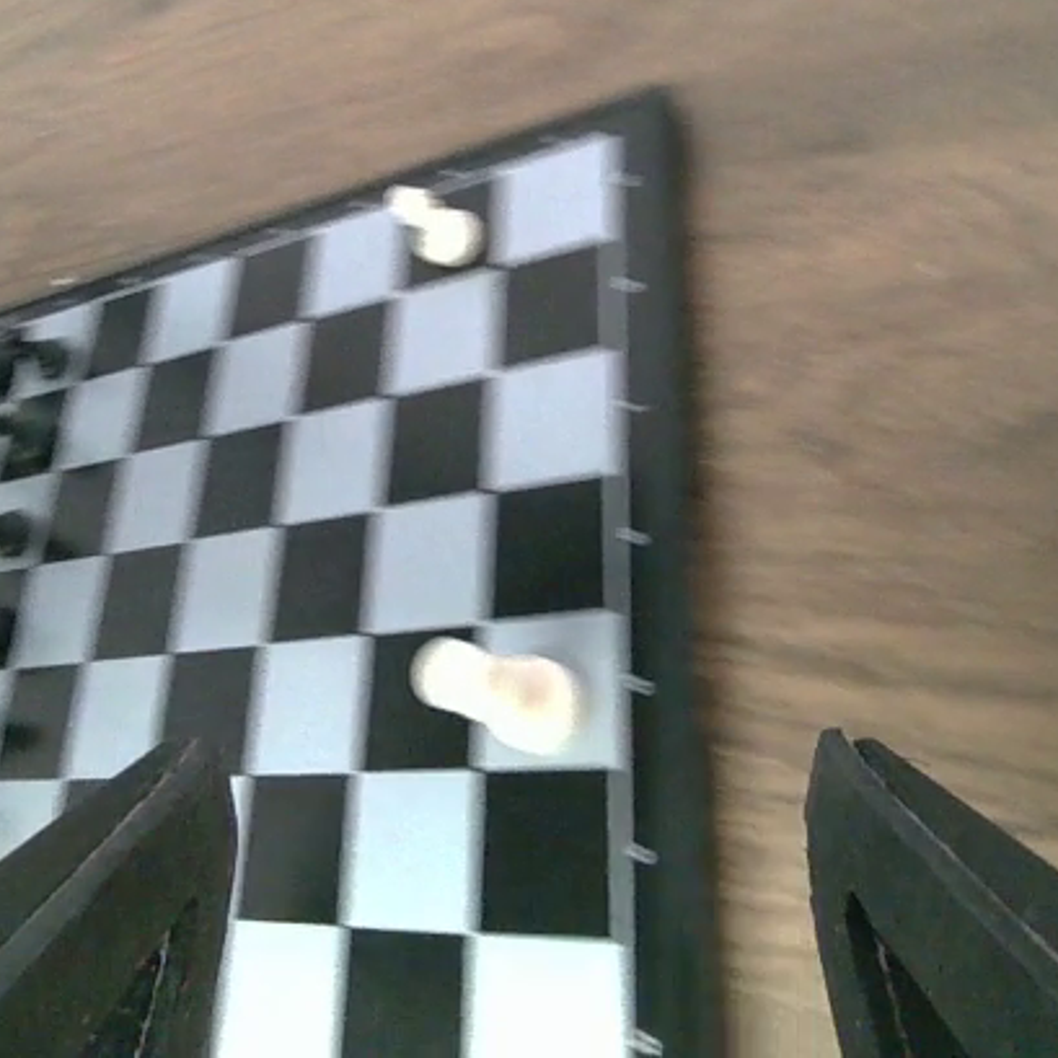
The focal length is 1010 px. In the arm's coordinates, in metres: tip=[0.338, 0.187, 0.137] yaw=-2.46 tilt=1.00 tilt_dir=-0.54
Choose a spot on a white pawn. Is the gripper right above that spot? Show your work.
White pawn: at (521, 697)
Spot straight below the gripper: (819, 882)
Offset right in the image ≈ -0.045 m
Offset up in the image ≈ 0.033 m
Image right, in the arm's axes = (cos(yaw), sin(yaw)) = (cos(-2.46), sin(-2.46)) = (-0.777, -0.630)
Image up, in the arm's axes = (-sin(yaw), cos(yaw)) = (0.630, -0.777)
Move = offset right × image right + offset up × image up = -0.045 × (-0.777, -0.630) + 0.033 × (0.630, -0.777) = (0.056, 0.003) m
New position = tip + move = (0.338, 0.187) + (0.056, 0.003) = (0.394, 0.190) m
Distance to move = √(0.056² + 0.003²) = 0.056 m
Lined up (within 0.02 m)? 0.056 ≥ 0.02, so no
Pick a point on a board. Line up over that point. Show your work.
Board: at (342, 451)
Spot straight below the gripper: (819, 882)
Offset right in the image ≈ -0.106 m
Offset up in the image ≈ 0.106 m
Image right, in the arm's axes = (cos(yaw), sin(yaw)) = (cos(-2.46), sin(-2.46)) = (-0.777, -0.630)
Image up, in the arm's axes = (-sin(yaw), cos(yaw)) = (0.630, -0.777)
Move = offset right × image right + offset up × image up = -0.106 × (-0.777, -0.630) + 0.106 × (0.630, -0.777) = (0.149, -0.016) m
New position = tip + move = (0.338, 0.187) + (0.149, -0.016) = (0.487, 0.171) m
Distance to move = √(0.149² + (-0.016)²) = 0.150 m
Lined up to begin with (within 0.02 m)? 0.150 ≥ 0.02, so no
